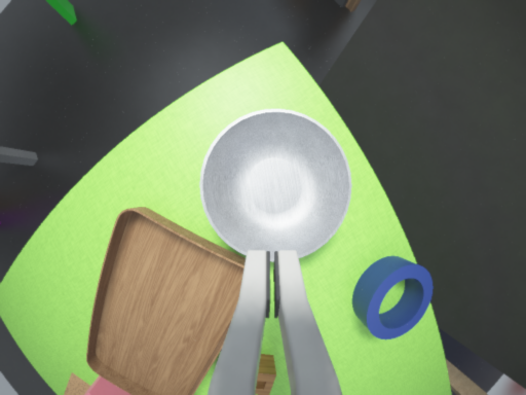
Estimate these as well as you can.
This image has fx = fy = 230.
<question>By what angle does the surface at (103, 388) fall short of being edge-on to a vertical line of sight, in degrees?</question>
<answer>0</answer>
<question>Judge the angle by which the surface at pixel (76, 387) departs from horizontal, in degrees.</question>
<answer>34</answer>
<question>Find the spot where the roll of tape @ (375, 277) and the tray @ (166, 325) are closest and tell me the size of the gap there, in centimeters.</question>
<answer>14</answer>
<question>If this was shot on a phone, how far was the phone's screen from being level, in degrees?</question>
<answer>3</answer>
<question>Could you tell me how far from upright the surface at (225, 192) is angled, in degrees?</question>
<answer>51</answer>
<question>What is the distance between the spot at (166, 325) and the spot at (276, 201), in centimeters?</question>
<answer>23</answer>
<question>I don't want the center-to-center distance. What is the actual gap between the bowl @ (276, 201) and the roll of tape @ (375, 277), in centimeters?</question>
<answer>9</answer>
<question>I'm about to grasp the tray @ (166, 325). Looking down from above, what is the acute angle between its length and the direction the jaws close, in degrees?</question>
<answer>64</answer>
